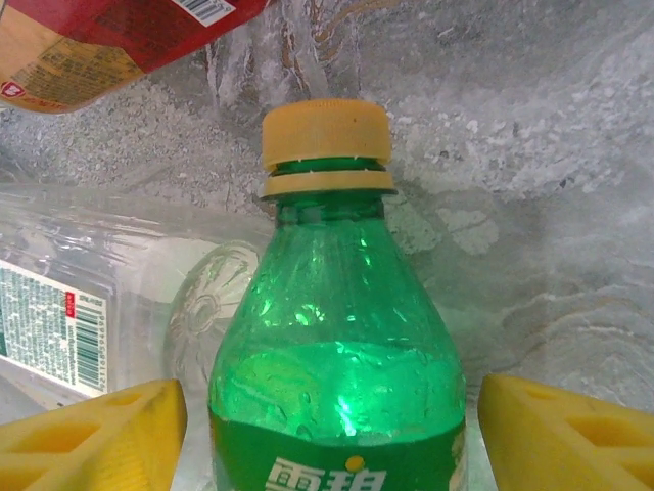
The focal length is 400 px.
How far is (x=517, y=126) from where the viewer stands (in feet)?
0.331

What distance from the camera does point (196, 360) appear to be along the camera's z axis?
0.329 ft

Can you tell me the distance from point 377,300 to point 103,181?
5.68 inches

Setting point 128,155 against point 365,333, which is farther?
point 128,155

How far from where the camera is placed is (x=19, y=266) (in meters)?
0.097

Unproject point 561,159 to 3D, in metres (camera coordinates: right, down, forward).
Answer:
(0.058, -0.021, 0.098)

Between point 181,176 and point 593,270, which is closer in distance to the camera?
point 593,270

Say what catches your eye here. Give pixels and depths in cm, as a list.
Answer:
- green bottle (337,389): 7.1 cm

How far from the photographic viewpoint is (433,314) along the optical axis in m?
0.087

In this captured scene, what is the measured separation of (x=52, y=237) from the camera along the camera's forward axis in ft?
0.321

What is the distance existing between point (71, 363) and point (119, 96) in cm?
11.3

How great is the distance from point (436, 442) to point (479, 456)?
5.4cm

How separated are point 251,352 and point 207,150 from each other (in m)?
0.090

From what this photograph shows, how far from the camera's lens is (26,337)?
0.098m

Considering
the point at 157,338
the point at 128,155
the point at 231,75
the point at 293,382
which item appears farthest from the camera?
the point at 128,155

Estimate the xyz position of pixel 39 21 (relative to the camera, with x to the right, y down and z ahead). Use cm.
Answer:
(-7.5, -5.8, 10.3)

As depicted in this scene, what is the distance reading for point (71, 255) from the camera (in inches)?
3.69

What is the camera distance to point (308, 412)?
0.071 metres
